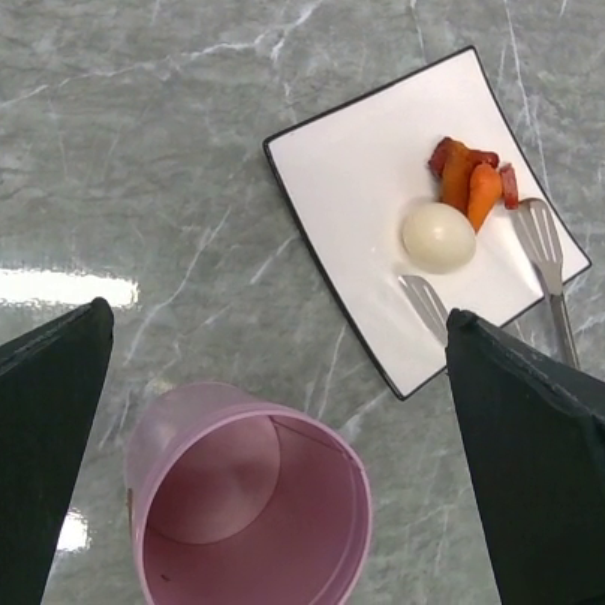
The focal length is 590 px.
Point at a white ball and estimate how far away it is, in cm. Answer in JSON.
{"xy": [438, 231], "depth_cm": 43.6}
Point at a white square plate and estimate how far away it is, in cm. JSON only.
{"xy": [351, 171], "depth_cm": 45.2}
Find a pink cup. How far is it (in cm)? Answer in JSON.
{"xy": [250, 506], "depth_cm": 39.6}
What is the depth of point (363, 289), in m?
0.440
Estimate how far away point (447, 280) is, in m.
0.467
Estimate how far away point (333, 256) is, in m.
0.437
